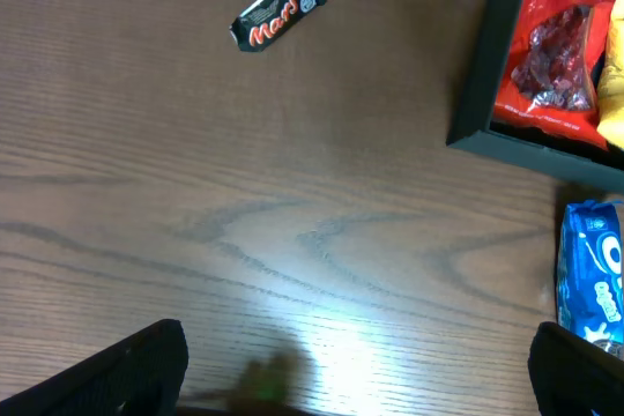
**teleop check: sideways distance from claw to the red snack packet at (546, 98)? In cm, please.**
Something like 14.4 cm to the right.

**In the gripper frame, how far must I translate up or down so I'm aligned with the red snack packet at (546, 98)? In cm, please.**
Move 2.2 cm up.

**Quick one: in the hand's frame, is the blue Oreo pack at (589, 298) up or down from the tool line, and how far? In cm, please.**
It's 12.3 cm down.

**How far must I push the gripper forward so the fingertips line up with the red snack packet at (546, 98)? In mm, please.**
Close to 219 mm.

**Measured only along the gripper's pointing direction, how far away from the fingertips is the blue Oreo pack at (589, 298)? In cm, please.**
Something like 16.4 cm.

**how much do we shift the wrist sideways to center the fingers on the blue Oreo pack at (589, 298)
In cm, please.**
18.7 cm to the right, roughly.

